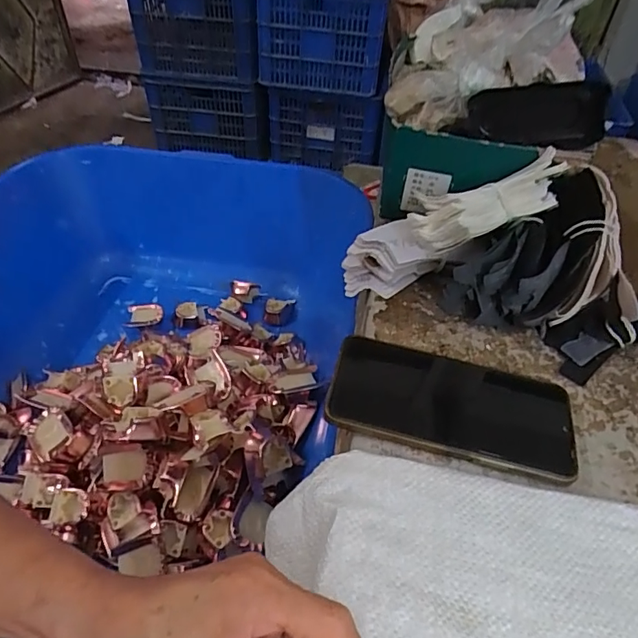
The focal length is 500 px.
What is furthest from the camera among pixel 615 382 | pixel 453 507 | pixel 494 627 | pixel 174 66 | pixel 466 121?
pixel 174 66

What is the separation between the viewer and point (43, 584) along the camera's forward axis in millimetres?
215

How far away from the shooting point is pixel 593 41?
230.6cm

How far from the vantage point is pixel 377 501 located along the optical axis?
0.971 ft

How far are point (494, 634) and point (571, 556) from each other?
65 mm

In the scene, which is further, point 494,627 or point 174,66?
point 174,66

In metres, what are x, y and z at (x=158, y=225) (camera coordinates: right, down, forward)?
(-0.273, -0.159, 0.851)

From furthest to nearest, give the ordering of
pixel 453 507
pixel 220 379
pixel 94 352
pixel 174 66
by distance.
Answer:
pixel 174 66
pixel 94 352
pixel 220 379
pixel 453 507

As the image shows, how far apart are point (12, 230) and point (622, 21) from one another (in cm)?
263.7

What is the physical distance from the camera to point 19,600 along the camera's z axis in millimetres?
214

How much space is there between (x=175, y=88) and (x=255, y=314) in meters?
1.31

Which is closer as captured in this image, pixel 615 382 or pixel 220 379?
pixel 615 382

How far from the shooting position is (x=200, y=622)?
0.20 m

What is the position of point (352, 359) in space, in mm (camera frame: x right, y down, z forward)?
(24, 29, 358)

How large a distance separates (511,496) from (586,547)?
4.6cm

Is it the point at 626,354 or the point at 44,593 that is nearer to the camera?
the point at 44,593

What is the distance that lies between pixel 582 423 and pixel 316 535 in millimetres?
202

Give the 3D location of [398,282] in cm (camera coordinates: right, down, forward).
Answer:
(6.8, -3.1, 42.9)

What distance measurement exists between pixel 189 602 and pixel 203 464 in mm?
217

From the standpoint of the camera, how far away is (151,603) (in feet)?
0.68

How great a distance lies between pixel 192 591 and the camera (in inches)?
8.22

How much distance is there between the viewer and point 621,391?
0.37 metres

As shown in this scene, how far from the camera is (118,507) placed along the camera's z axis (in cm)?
43.8
